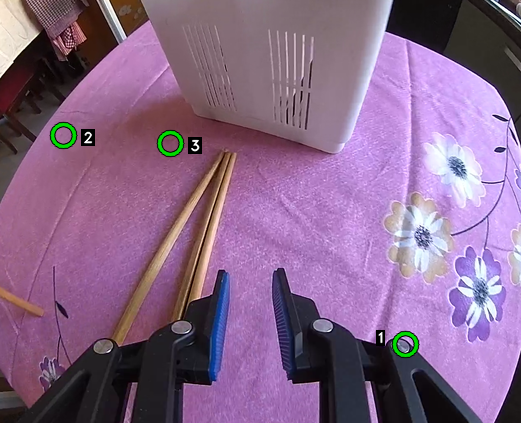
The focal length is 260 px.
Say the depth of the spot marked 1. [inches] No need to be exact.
3 inches.

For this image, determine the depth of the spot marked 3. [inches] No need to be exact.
8 inches.

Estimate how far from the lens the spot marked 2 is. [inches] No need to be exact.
9 inches.

